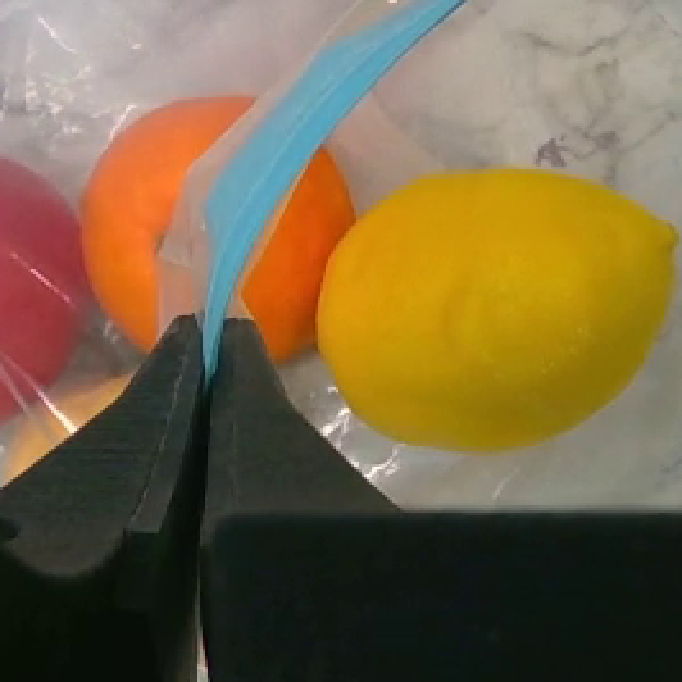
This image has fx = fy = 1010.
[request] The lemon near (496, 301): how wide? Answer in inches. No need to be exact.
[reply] 3
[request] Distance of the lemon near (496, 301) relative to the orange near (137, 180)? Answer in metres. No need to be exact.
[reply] 0.09
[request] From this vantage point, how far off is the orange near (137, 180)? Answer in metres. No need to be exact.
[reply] 0.25
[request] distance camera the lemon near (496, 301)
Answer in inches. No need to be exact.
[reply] 8
